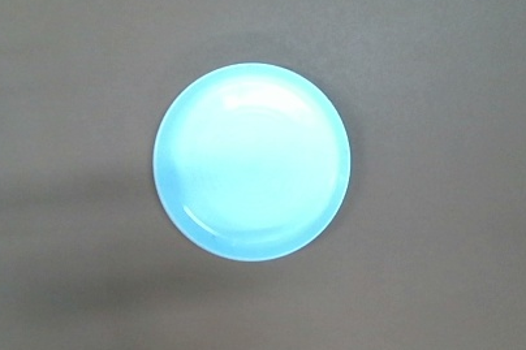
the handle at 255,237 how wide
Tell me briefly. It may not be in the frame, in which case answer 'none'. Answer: none
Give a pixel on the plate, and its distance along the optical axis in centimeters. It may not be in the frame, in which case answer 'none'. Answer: 253,163, 48.8 cm
